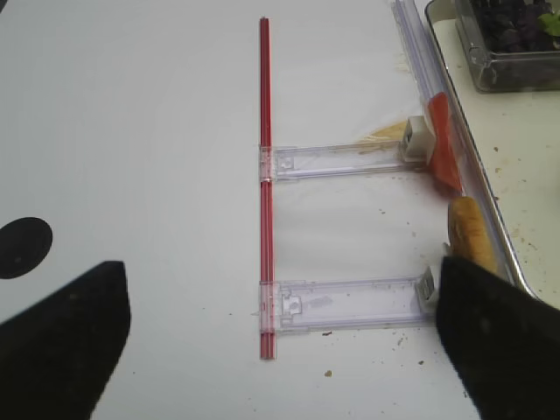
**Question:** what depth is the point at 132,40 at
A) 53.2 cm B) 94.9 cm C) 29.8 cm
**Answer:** A

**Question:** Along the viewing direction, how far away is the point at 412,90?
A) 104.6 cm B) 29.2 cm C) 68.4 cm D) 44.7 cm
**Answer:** D

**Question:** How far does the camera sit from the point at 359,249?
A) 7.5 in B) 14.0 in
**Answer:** B

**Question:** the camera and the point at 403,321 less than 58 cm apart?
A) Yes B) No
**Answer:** A

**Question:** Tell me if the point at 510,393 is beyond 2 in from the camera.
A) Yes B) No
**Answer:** A

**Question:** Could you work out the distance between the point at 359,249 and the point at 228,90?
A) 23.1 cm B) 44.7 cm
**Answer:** A

